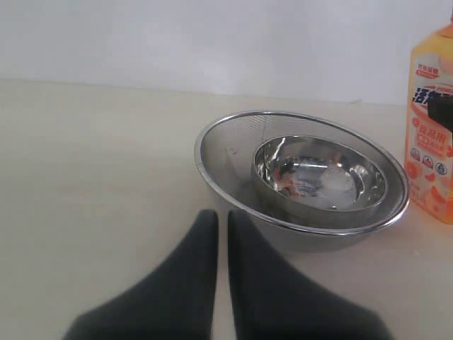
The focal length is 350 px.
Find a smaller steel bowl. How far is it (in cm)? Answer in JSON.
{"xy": [315, 180], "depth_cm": 31.7}
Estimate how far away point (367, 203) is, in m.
0.280
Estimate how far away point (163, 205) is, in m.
0.393
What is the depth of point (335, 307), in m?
0.057
